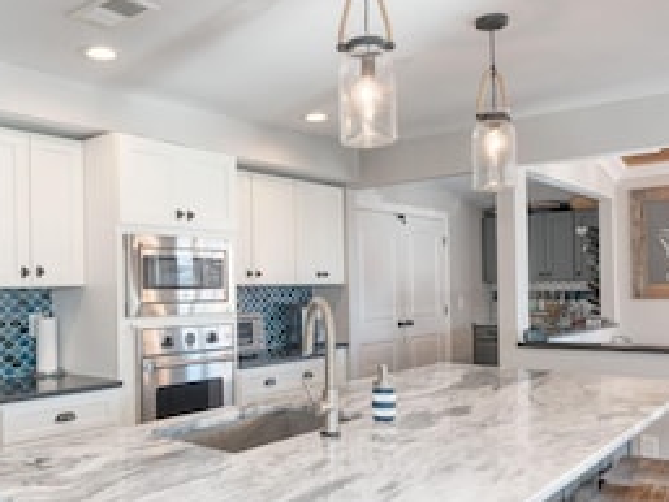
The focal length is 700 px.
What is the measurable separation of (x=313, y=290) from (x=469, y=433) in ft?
11.1

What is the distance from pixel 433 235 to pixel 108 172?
373 centimetres

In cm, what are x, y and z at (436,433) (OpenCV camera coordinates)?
(30, 56, 217)

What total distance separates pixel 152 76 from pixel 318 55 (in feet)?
2.84

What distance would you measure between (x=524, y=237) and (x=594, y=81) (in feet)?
3.95

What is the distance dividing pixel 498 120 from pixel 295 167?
230cm

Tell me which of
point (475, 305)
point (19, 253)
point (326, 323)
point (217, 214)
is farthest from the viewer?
point (475, 305)

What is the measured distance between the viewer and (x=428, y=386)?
308cm

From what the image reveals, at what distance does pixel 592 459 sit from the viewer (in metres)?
1.92

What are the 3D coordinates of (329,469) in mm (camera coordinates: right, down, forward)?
(-22, 550, 1740)

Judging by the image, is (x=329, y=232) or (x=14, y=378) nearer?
(x=14, y=378)

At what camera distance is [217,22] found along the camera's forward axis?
279 cm

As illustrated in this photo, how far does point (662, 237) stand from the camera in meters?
6.15

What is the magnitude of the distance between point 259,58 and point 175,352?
1.60m

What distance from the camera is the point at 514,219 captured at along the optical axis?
4.67m

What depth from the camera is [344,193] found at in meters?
5.47

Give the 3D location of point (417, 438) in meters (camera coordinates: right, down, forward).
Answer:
(0.24, 0.56, 2.09)

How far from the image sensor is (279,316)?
528 centimetres

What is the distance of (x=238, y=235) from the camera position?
447 cm

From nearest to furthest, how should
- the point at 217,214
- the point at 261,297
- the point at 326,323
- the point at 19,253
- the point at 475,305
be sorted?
the point at 326,323 < the point at 19,253 < the point at 217,214 < the point at 261,297 < the point at 475,305

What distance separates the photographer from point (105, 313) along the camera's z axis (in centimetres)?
353

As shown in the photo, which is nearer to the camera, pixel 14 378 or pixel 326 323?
pixel 326 323

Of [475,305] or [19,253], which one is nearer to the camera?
[19,253]
